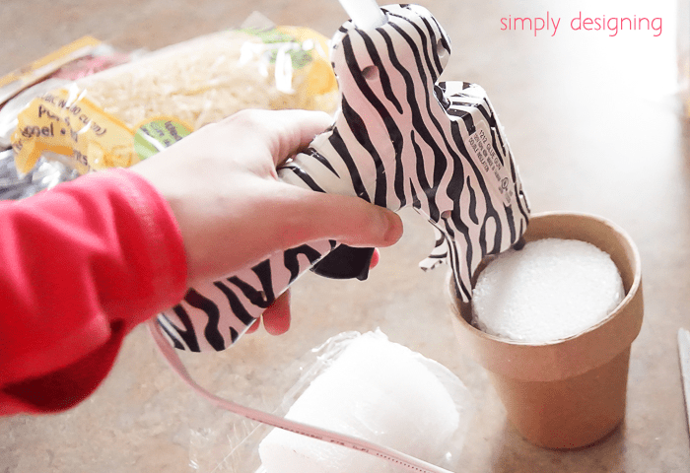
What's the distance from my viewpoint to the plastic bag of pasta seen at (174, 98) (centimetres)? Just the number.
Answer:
66.1
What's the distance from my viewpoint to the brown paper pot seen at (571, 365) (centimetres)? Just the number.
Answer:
44.0
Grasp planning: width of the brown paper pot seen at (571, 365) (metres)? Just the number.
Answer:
0.079
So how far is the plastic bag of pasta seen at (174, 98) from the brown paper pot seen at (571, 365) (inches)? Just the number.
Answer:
13.1
